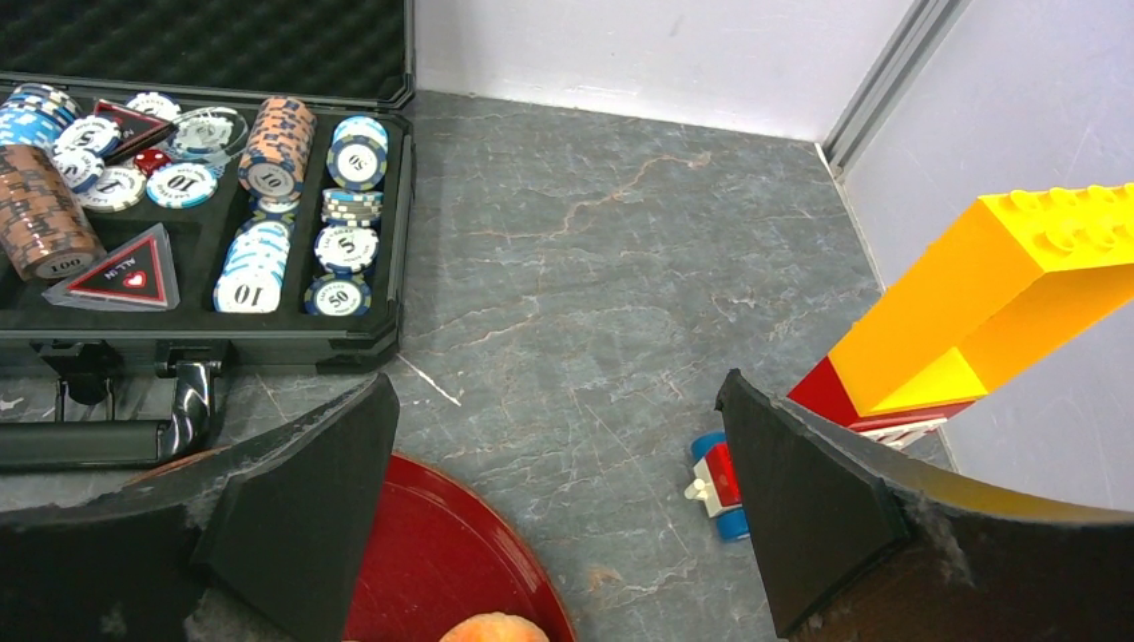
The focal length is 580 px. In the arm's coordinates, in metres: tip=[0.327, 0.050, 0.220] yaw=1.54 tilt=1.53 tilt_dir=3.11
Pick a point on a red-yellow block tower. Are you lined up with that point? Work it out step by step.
Red-yellow block tower: at (1022, 274)
Spot straight below the gripper: (505, 577)
Gap right in the picture ~ 0.136 m
Gap up in the picture ~ 0.038 m
Picture right, in the arm's axes = (cos(yaw), sin(yaw)) = (cos(1.54), sin(1.54)) = (0.031, 1.000)
Picture up, in the arm's axes = (-sin(yaw), cos(yaw)) = (-1.000, 0.031)
Move = gap right * picture right + gap up * picture up = 0.136 * (0.031, 1.000) + 0.038 * (-1.000, 0.031) = (-0.034, 0.137) m
Target = tip + move = (0.327, 0.050) + (-0.034, 0.137) = (0.293, 0.187) m
Length of the move = sqrt((-0.034)**2 + 0.137**2) = 0.141 m
Lined up (within 0.02 m)? 0.141 >= 0.02, so no
